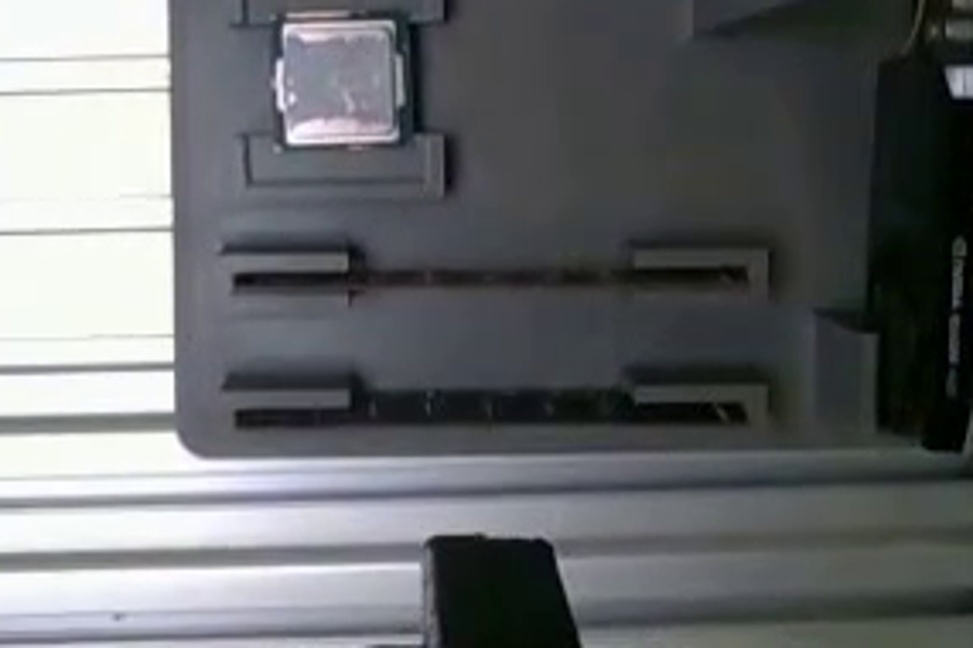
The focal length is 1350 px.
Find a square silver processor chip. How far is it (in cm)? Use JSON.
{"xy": [343, 63], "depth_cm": 35.7}
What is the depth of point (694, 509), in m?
0.385
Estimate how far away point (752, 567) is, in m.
0.386
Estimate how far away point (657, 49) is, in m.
0.368
